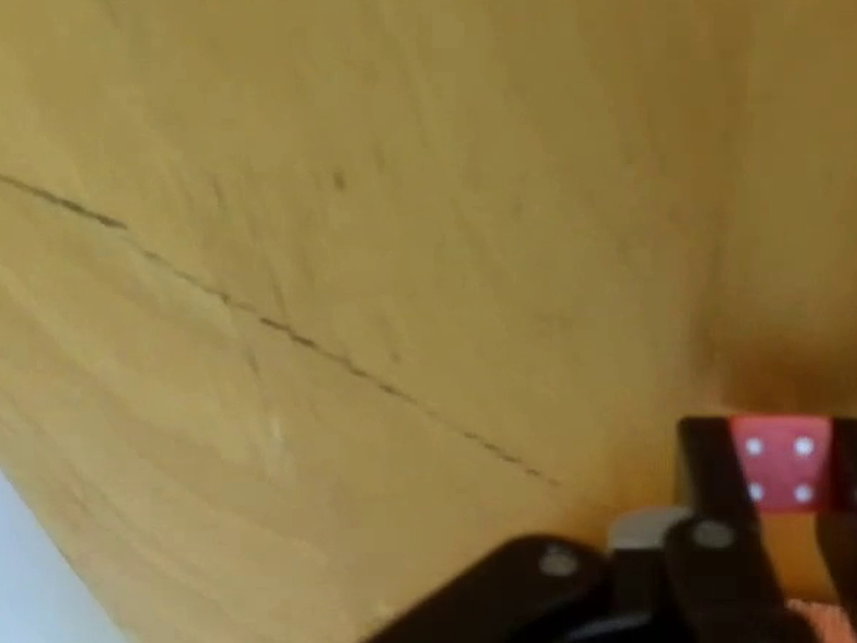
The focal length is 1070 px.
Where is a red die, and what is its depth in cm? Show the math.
Location: (780, 467)
Edges: (780, 415), (780, 513)
Span in pixels = 513 - 415 = 98 px
Physical span ~ 1.5 cm
Depth = focal length * physical span / span in pixels = 1070 * 1.5 / 98 = 16.4 cm
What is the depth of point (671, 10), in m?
0.125
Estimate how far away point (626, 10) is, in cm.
12.6
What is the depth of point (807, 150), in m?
0.138
